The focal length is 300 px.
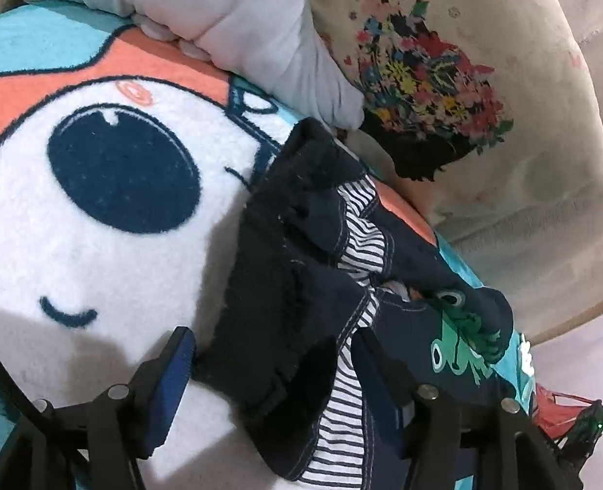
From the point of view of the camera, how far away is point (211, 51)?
0.22 meters

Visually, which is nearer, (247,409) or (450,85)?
(247,409)

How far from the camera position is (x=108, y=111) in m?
0.15

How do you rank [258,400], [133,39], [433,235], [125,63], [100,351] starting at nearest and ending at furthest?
[100,351] < [258,400] < [125,63] < [133,39] < [433,235]

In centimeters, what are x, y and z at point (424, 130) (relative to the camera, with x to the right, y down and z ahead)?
(11.5, -10.5, 24.5)

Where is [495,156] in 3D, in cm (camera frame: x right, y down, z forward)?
(18.6, -8.4, 23.3)

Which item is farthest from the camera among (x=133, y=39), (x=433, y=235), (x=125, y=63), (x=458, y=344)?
(x=433, y=235)

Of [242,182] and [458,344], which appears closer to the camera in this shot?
[242,182]

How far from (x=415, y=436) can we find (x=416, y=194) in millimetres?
300

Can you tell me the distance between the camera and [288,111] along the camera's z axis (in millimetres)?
276

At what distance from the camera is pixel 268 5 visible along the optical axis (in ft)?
0.59

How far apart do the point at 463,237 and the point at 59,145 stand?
48.5cm

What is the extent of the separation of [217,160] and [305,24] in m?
0.15

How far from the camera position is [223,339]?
121 millimetres

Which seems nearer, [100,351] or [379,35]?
[100,351]

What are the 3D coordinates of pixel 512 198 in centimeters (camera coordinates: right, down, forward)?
(24.3, -5.4, 27.7)

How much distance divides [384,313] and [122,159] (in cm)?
20.3

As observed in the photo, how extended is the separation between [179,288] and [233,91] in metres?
0.19

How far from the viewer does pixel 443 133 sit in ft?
0.78

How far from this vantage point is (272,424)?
116 mm

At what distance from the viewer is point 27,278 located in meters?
0.08

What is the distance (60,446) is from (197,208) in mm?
137

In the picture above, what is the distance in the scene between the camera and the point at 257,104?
0.25 meters
